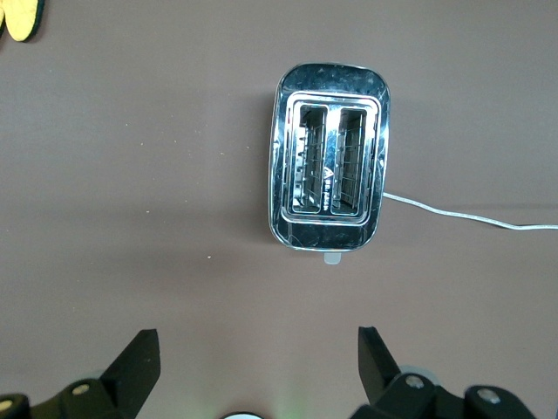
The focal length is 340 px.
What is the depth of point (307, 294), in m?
0.658
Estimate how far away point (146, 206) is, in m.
0.620
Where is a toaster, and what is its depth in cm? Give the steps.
Pixel: (329, 179)
Opposite edges: (322, 251), (333, 64)
Apparent size = √((333 - 322)² + (251 - 64)²) = 187 px
Real size ≈ 24.1 cm
Depth = focal length · real size / apparent size = 340 · 24.1 / 187 = 43.8 cm
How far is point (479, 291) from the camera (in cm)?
67.0
